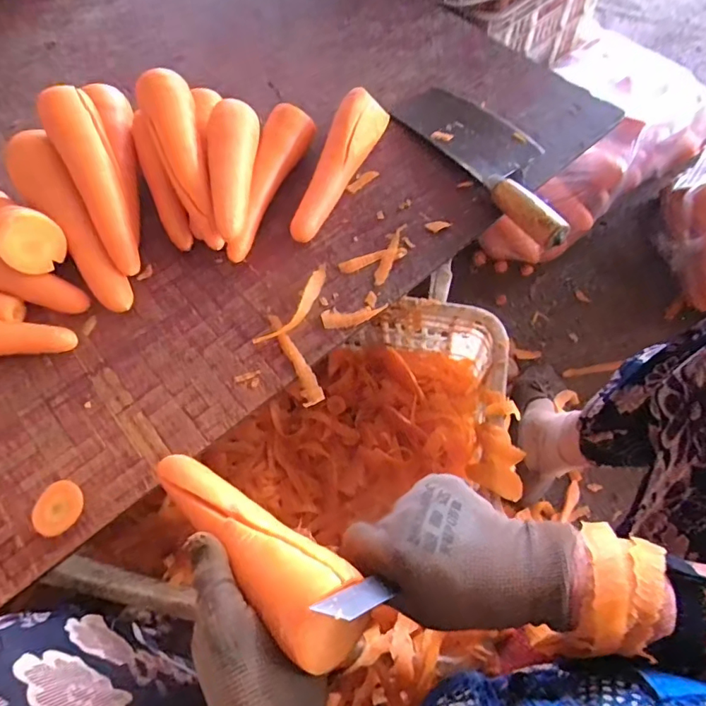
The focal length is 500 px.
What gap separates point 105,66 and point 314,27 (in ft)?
0.944

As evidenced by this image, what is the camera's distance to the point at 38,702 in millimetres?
291

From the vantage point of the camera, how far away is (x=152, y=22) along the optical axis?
710mm

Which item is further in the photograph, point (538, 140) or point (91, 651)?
point (538, 140)

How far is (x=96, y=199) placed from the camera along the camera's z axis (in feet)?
1.624

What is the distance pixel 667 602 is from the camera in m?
0.283

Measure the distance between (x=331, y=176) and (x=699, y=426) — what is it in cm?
40.7

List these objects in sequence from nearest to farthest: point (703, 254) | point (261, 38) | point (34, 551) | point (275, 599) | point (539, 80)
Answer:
point (275, 599) < point (34, 551) < point (539, 80) < point (261, 38) < point (703, 254)

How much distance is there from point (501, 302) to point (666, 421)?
46.0 centimetres

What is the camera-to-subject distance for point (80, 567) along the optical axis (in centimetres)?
55.4

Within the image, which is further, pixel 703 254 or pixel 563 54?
pixel 563 54

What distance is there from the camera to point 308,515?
59.6 cm

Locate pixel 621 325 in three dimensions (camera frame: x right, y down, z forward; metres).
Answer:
(0.467, -0.048, 0.865)

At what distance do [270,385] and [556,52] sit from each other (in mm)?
911

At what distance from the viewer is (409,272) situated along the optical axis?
1.651 ft

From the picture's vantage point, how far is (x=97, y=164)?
0.500m

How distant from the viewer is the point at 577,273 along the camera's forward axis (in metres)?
0.899

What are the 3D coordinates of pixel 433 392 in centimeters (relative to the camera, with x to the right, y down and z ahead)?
(10.1, 5.0, 62.3)

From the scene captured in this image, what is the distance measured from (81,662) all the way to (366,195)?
0.476 metres

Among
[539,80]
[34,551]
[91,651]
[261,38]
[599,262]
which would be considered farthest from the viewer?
[599,262]

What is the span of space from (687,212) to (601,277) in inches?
6.36

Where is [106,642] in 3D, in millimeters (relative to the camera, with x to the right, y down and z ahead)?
(-174, 206, 353)

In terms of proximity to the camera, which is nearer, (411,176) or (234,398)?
(234,398)
